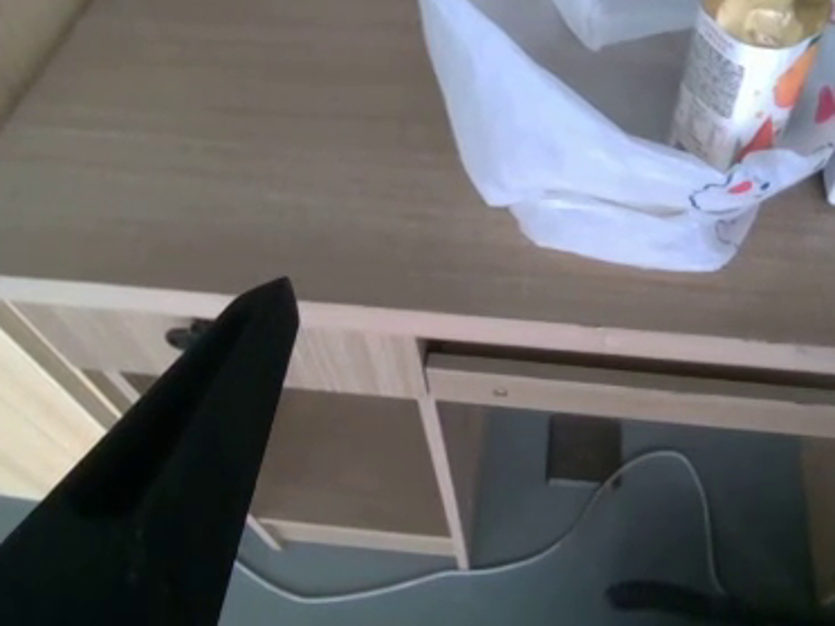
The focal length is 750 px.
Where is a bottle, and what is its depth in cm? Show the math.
Position in the image: (764, 14)
Endpoints: (699, 16), (814, 54)
Size in pixels = √((814 − 699)² + (54 − 16)²) = 121 px
Physical size ≈ 6.6 cm
Depth = focal length × physical size / size in pixels = 750 × 6.6 / 121 = 40.9 cm
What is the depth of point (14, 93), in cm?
56.4
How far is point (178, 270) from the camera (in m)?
0.46
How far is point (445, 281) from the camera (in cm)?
45.8
